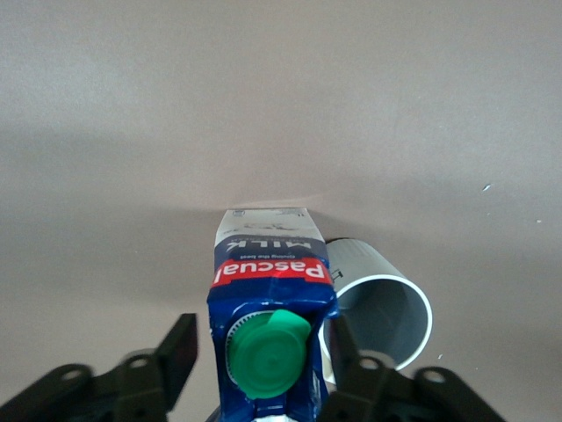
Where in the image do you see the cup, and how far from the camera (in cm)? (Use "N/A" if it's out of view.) 382,317, 29.4 cm
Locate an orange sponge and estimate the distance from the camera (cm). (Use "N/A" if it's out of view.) N/A
